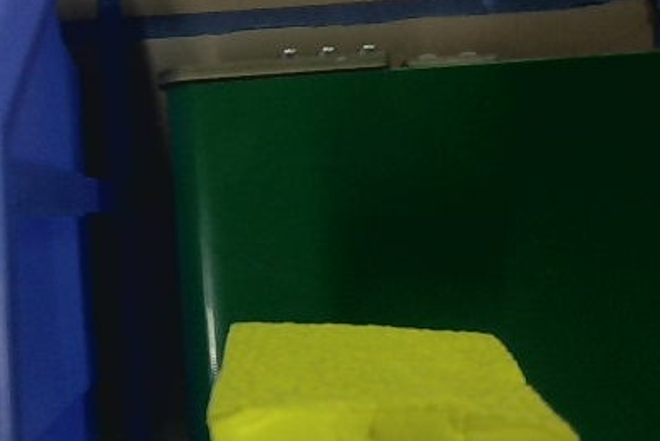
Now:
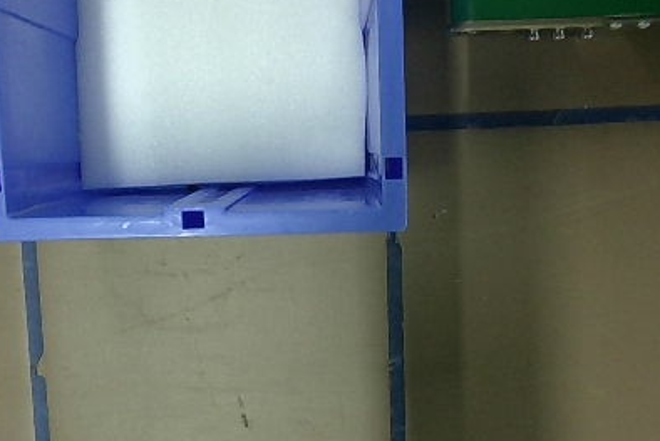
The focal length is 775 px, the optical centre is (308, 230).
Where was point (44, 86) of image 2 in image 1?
out of view
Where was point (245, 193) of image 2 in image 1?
out of view
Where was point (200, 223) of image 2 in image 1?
out of view
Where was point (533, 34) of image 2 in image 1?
out of view
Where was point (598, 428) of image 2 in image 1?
out of view
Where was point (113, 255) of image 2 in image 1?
out of view
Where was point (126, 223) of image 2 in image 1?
out of view
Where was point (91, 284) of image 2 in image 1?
out of view
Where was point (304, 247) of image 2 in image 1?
out of view
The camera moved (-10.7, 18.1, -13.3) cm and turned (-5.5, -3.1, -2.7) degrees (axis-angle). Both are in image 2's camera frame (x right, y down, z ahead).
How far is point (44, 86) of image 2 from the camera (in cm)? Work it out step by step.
Same point in image 1: out of view, so can't triangulate
Estimated depth ≈ 41.6 cm
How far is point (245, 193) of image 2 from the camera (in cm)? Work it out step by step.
Same point in image 1: out of view, so can't triangulate
Estimated depth ≈ 44.2 cm
